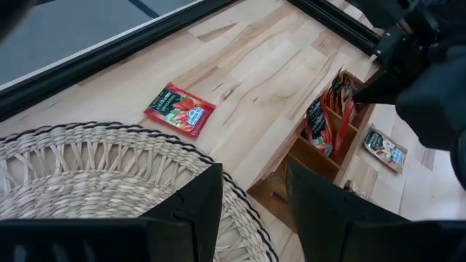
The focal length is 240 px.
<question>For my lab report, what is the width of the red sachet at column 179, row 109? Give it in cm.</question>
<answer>7.4 cm</answer>
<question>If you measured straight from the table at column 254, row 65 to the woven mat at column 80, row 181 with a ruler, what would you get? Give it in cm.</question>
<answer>30.8 cm</answer>
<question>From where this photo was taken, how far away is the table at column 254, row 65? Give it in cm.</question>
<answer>41.2 cm</answer>
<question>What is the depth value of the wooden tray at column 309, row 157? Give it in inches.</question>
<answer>11.9 in</answer>
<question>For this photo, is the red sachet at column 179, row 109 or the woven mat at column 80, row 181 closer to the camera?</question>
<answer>the woven mat</answer>
